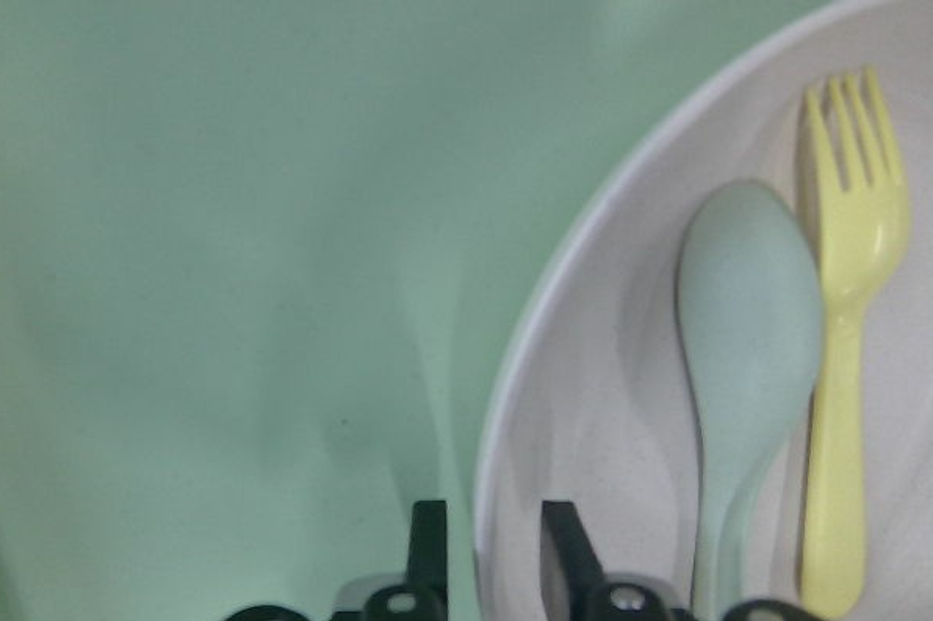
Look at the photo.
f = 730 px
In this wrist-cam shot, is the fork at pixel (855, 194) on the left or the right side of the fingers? right
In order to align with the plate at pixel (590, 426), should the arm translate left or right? right
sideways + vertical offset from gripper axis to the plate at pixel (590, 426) right: 0.9 in / up: 0.8 in
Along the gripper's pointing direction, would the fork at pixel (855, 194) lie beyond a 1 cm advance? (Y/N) Y
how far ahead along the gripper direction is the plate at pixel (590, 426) 0.9 in
